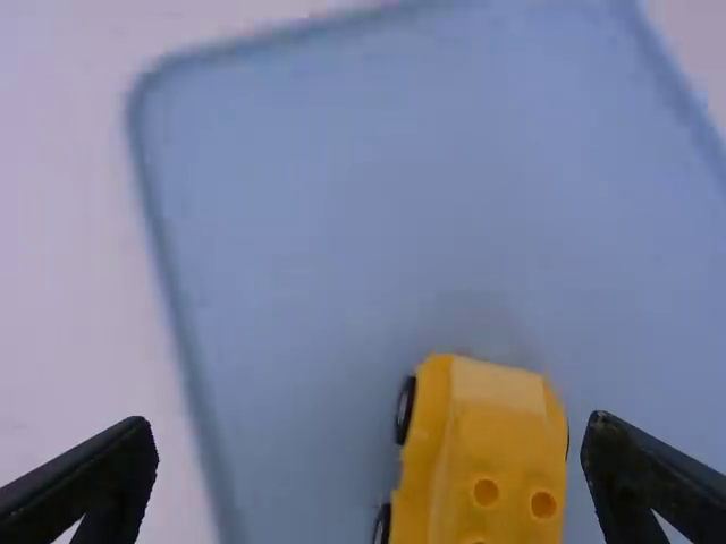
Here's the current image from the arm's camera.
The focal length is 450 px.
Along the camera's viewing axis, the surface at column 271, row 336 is 20 centimetres out.
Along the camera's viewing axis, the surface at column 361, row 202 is 22 centimetres out.
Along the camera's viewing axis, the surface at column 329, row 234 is 21 centimetres out.
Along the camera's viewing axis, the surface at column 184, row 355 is 20 centimetres out.
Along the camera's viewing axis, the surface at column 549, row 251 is 21 centimetres out.
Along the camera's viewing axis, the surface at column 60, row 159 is 22 centimetres out.
